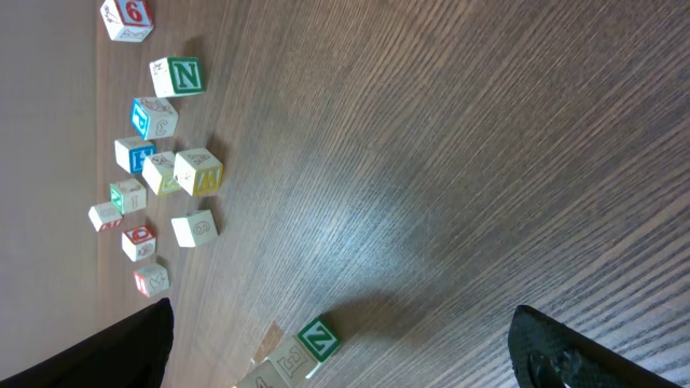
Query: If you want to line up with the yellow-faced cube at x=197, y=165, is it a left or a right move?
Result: Easy: left.
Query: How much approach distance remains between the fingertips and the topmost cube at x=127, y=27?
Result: Approx. 27.8 cm.
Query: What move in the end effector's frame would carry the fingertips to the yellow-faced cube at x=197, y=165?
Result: Move 12.8 cm left, 3.4 cm down and 21.8 cm forward.
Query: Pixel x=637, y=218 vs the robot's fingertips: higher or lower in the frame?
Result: Pixel x=637, y=218 is higher in the frame.
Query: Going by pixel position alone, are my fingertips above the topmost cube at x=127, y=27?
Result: No.
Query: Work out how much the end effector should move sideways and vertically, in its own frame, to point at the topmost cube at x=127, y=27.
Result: The alignment correction needed for the topmost cube at x=127, y=27 in the gripper's own frame is 19.8 cm left and 7.8 cm up.
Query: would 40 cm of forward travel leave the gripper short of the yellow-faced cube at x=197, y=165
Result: no
